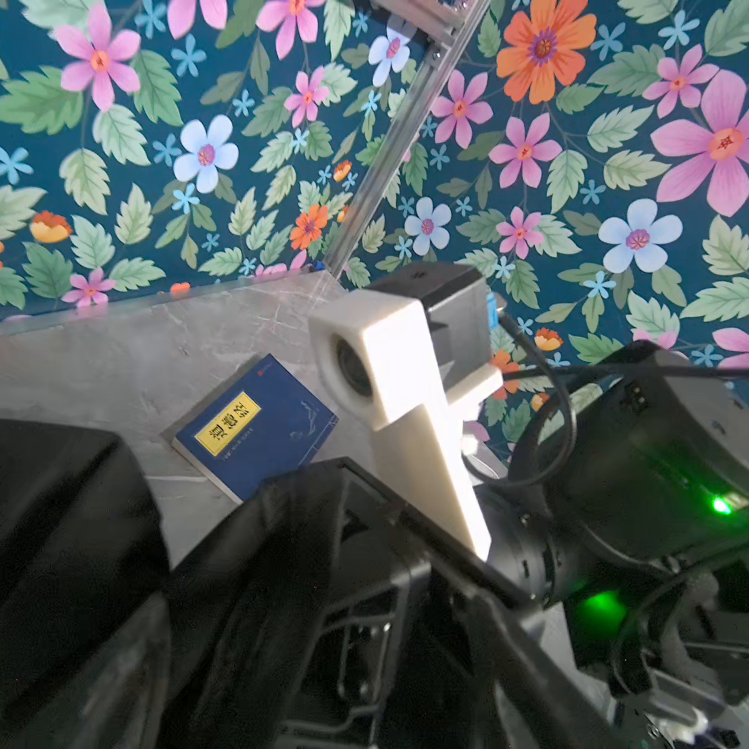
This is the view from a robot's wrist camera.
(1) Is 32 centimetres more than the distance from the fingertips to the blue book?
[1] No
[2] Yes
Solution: [1]
